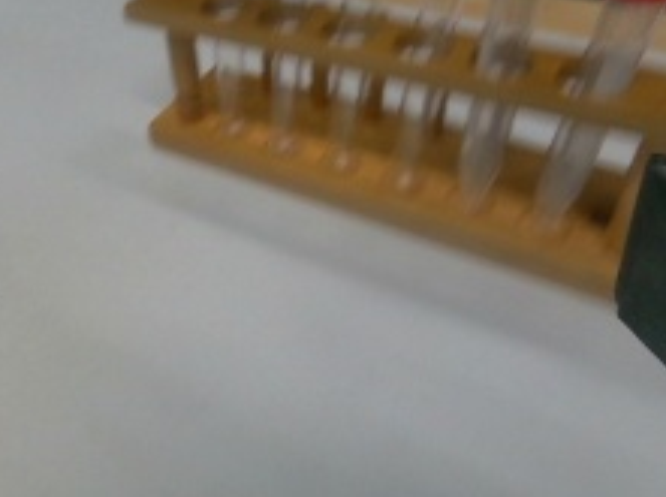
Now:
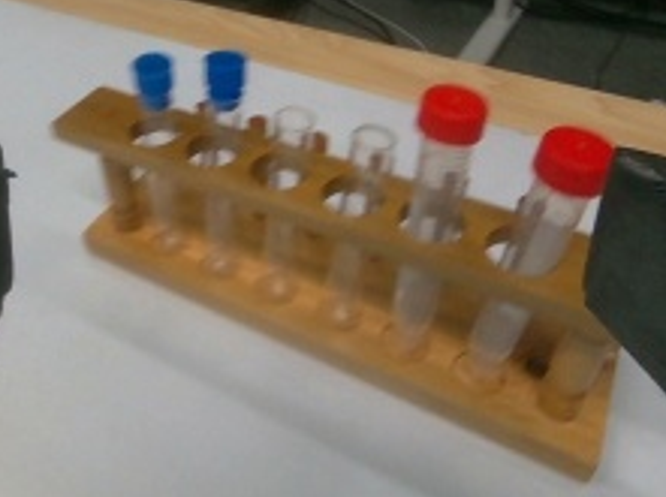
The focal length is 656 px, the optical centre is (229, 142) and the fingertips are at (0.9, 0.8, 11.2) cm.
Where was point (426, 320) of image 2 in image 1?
[491, 179]
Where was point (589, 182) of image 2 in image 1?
out of view
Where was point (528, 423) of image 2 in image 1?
[596, 265]
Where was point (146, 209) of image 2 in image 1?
[210, 101]
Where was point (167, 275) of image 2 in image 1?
[232, 158]
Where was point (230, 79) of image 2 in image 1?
out of view
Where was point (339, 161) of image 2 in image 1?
[405, 22]
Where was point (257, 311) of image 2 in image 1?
[323, 184]
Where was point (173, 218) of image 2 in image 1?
[237, 109]
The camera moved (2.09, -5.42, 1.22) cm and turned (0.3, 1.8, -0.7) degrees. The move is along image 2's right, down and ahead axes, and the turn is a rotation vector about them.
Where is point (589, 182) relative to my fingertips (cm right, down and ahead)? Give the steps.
In image 1: out of view, so can't triangulate
Depth: about 18.0 cm
Right of the camera = (x - centre x) * depth / focal length = (589 - 229) * 18.0 / 656 = 9.9 cm
Down from the camera = (y - centre y) * depth / focal length = (182 - 142) * 18.0 / 656 = 1.1 cm
Offset = (right, down, depth) - fingertips = (9.9, 1.1, 18.0) - (0.9, 0.8, 11.2) = (9.0, 0.3, 6.8) cm
Between the fingers? no
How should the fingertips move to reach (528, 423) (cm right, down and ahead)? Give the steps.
In image 1: (596, 265)
Lens distortion: small
Without the rotation = (596, 265) rotated by (-0.3, -1.8, 0.7) degrees = (568, 271)
Shift in y = 271 - 423 = -152 px
Pixels from centre = 271 - 142 = 129 px
Depth = (focal length * move down - pixels from centre * move ahead) / shift = (656 * (-5.42) - 129 * 1.22) / (-152) = (-3555.52 - 157.38) / (-152) = -3712.9 / (-152) = 24.4 cm
Right of the camera: about 11.3 cm
Down from the camera: about 10.6 cm
Offset = (right, down, depth) - fingertips = (11.3, 10.6, 24.4) - (0.9, 0.8, 11.2) = (10.4, 9.8, 13.2) cm
Between the fingers? no
